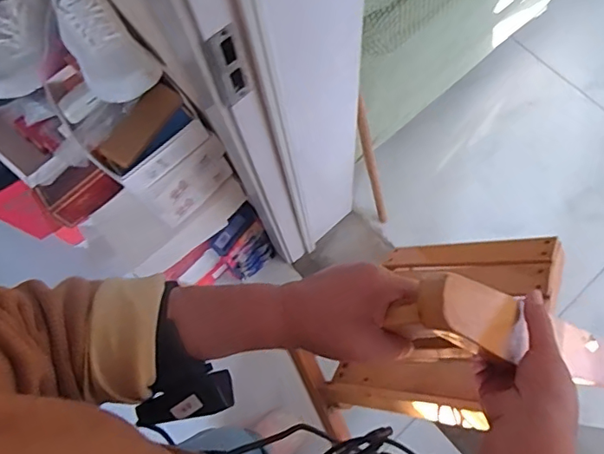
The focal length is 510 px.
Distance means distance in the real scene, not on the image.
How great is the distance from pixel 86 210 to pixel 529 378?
94.9cm

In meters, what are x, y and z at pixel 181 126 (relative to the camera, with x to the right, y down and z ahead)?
(-0.199, -0.167, 0.838)

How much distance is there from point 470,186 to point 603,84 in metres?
0.554

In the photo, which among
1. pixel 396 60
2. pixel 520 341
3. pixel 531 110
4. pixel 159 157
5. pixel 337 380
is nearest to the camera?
pixel 520 341

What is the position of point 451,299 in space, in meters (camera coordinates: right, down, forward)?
(0.101, 0.049, 0.340)

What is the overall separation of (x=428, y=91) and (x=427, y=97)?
0.039m

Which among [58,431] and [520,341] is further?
[520,341]

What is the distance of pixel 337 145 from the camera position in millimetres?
961

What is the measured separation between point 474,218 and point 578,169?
315 millimetres

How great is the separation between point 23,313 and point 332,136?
26.19 inches

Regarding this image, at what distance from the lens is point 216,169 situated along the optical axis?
3.096 ft

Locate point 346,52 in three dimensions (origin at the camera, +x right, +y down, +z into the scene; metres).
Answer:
(0.068, -0.267, 0.760)

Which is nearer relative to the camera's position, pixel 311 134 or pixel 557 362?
pixel 557 362

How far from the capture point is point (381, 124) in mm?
1235

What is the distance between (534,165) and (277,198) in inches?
32.97

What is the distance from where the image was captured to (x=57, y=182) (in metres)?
1.098

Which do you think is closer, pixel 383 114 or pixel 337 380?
pixel 337 380

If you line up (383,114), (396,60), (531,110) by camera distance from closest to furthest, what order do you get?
(396,60), (383,114), (531,110)

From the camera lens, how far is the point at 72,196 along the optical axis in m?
1.049

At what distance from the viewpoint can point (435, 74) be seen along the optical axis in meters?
1.173

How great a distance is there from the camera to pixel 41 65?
89.6 cm

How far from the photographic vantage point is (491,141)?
151.0 cm

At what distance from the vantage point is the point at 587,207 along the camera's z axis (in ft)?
4.501
